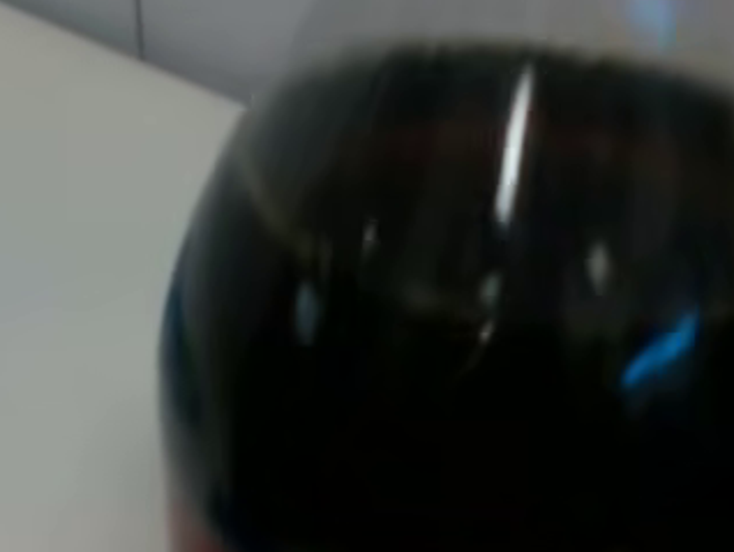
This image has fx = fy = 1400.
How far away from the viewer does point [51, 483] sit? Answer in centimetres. 36.2cm.
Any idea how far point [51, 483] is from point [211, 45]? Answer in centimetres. 24.4cm.
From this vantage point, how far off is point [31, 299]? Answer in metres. 0.431m.
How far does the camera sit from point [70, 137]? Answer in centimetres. 51.9cm.
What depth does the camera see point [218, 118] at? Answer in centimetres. 54.4cm.
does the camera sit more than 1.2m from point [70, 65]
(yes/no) No.
